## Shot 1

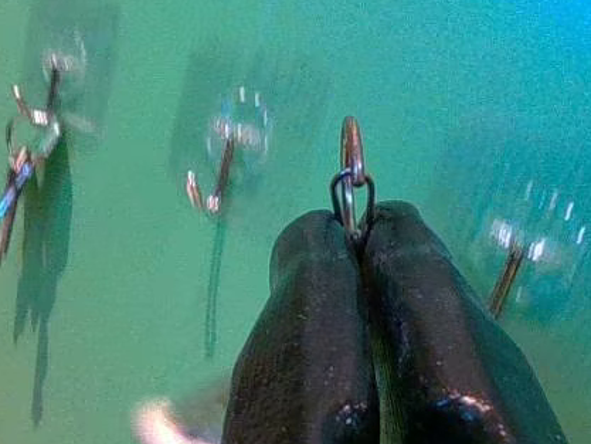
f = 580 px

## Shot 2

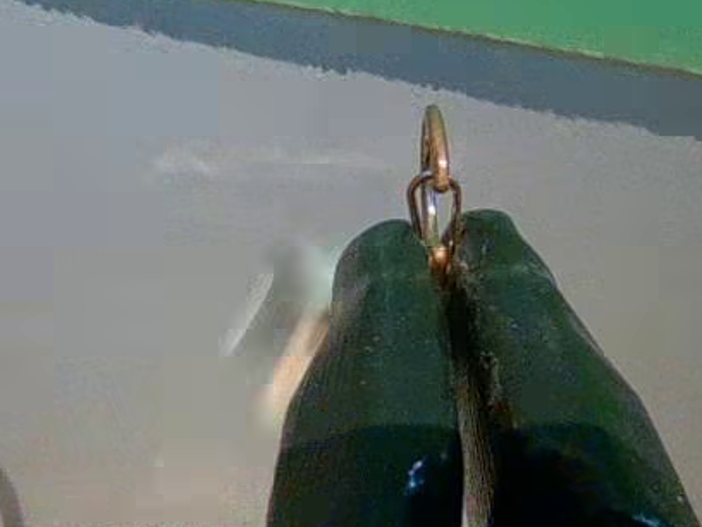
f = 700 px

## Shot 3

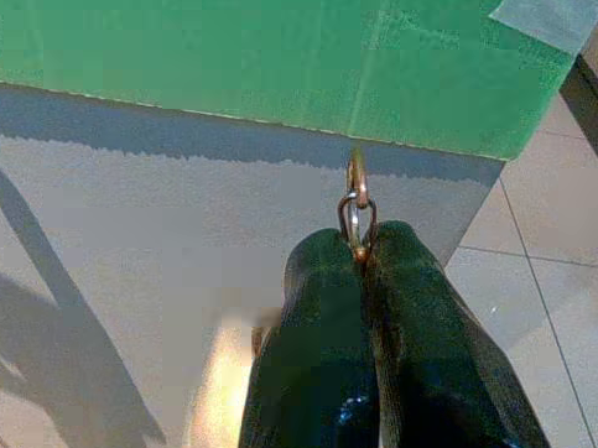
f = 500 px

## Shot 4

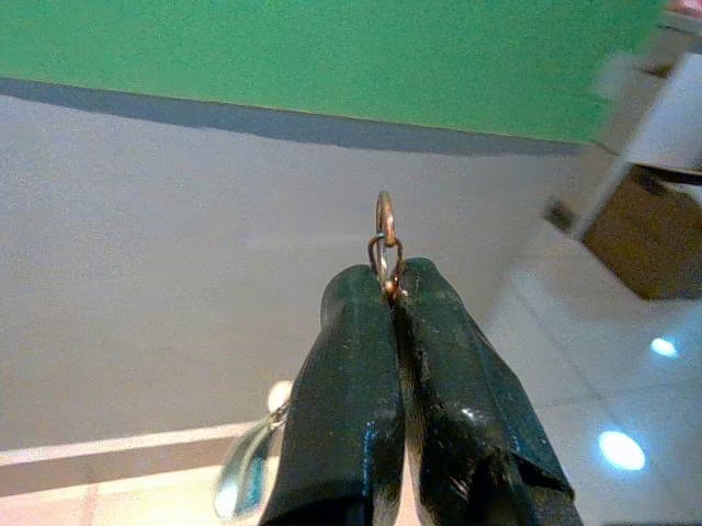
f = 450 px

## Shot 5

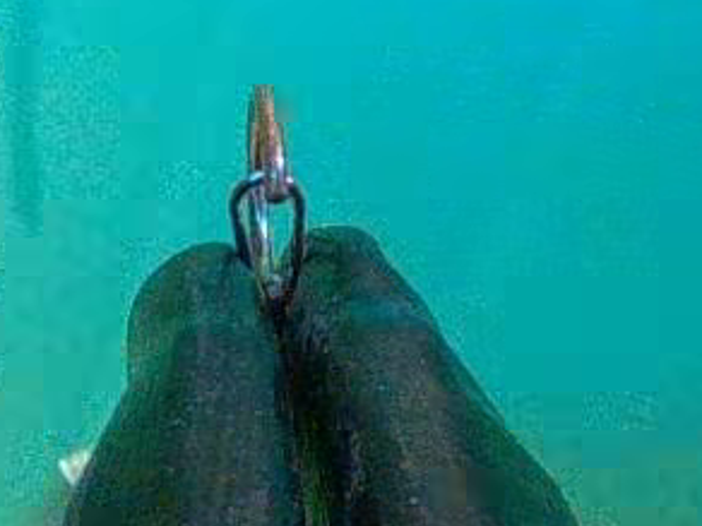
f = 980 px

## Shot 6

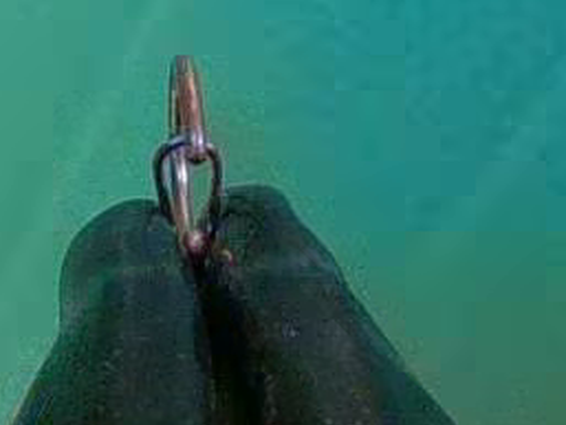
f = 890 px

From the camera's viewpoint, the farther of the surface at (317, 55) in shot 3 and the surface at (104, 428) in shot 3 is the surface at (104, 428) in shot 3.
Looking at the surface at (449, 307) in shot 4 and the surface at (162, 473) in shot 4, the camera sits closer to the surface at (449, 307) in shot 4.
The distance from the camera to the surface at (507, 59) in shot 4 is 0.456 meters.
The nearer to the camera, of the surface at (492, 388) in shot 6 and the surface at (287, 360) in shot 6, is the surface at (287, 360) in shot 6.
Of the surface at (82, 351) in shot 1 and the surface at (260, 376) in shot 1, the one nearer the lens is the surface at (260, 376) in shot 1.
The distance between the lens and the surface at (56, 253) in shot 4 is 0.471 meters.
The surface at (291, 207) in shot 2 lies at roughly 0.378 meters from the camera.
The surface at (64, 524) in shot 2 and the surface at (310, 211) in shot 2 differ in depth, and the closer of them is the surface at (310, 211) in shot 2.
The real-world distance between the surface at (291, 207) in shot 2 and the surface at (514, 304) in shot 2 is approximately 0.310 meters.
